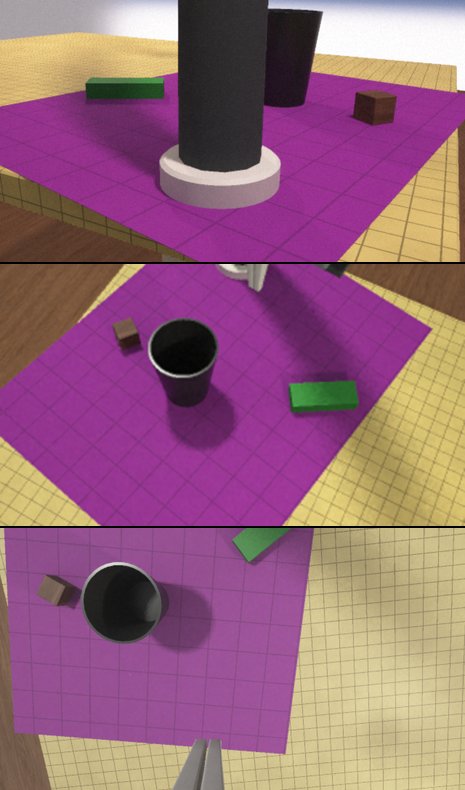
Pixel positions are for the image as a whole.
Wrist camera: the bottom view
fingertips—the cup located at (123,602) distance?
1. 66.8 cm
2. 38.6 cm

2. 38.6 cm

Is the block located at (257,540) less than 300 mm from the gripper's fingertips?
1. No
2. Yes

1. No

